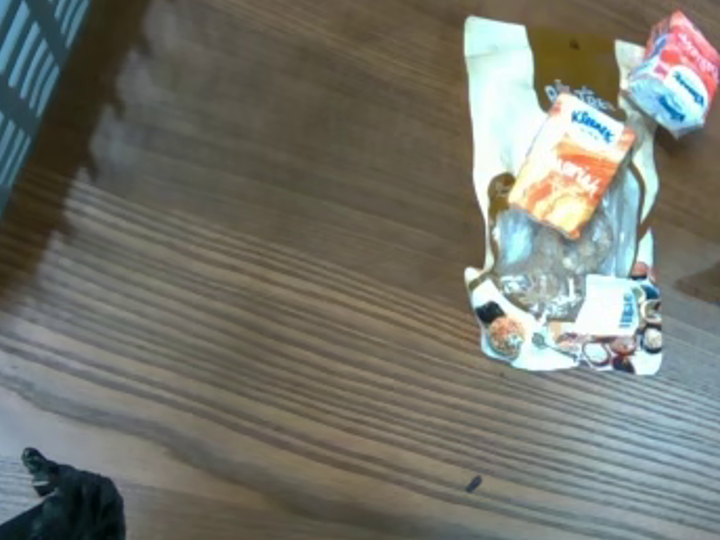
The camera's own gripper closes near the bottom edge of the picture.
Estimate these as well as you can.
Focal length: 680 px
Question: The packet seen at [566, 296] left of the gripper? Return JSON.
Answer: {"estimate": false}

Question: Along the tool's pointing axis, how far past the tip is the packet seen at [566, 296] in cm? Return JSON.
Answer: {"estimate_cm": 31.4}

